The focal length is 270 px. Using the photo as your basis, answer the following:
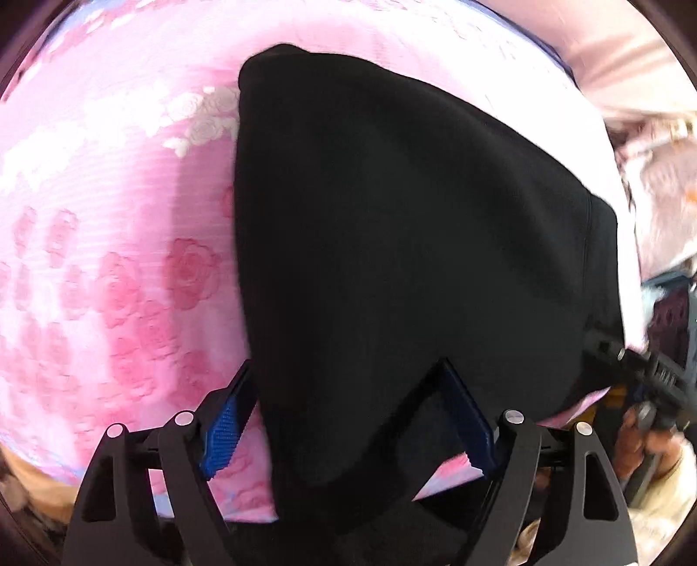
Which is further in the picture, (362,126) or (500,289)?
(500,289)

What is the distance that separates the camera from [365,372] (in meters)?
0.12

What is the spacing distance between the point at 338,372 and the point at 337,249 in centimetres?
5.3

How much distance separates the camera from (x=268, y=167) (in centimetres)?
11.1

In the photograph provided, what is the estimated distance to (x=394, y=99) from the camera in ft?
0.41

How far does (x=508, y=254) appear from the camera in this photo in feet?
0.49

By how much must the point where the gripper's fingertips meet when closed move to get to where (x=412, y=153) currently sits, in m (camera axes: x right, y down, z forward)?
(0.035, -0.112, 0.002)

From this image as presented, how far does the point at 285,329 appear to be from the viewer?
4.36 inches

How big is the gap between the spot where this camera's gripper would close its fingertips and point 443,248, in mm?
76

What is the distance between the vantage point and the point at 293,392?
112 millimetres

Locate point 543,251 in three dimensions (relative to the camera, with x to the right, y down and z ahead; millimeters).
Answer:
(135, -29, 152)

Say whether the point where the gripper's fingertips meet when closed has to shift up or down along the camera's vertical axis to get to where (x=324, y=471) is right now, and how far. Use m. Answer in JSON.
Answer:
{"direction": "down", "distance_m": 0.057}

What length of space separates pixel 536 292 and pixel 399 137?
0.444 feet

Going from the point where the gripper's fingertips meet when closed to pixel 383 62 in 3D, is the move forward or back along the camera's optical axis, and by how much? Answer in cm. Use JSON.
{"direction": "forward", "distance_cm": 5.0}

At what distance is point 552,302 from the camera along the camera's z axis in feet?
0.52

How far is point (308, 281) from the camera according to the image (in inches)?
4.37

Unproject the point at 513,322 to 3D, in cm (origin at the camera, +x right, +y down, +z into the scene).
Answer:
(10.3, 1.9, 14.6)

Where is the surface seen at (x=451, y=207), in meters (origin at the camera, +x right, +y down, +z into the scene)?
(0.057, -0.047, 0.138)

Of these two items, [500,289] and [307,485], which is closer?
[307,485]

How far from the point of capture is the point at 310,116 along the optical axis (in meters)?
0.11

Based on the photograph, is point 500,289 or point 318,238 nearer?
point 318,238

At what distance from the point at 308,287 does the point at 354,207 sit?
0.135 ft

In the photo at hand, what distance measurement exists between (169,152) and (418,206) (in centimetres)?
15.4

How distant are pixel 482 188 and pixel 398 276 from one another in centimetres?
8.4

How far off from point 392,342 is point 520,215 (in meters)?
0.12
